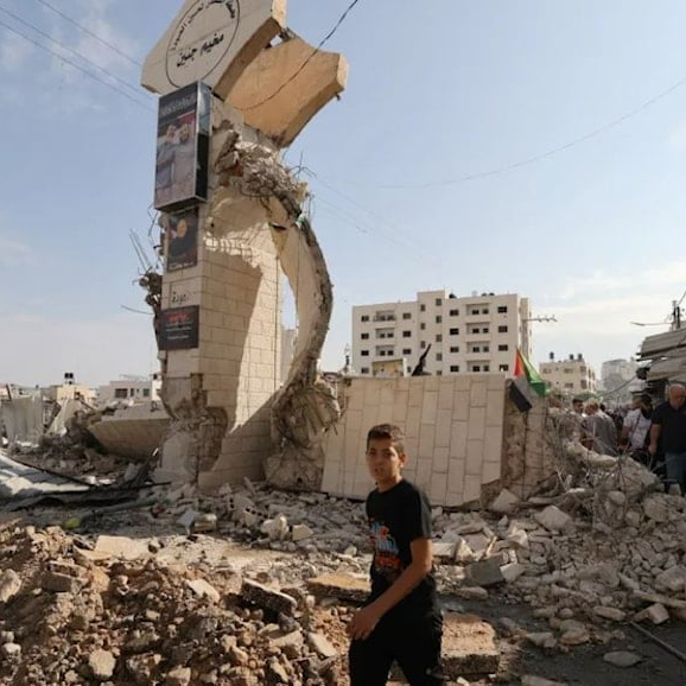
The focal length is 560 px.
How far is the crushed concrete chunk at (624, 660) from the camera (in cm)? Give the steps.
Endpoints: (602, 658), (641, 660)
True span: about 27.0 cm
Apparent span = sqrt((641 - 602)^2 + (660 - 658)^2) = 39 px
Depth = focal length * true span / apparent span = 560 * 27.0 / 39 = 387.7 cm
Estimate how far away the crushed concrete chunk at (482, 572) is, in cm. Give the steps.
Endpoints: (465, 577), (506, 577)
True span: about 38.6 cm
Apparent span = 506 - 465 = 41 px
Depth = focal length * true span / apparent span = 560 * 38.6 / 41 = 527.2 cm
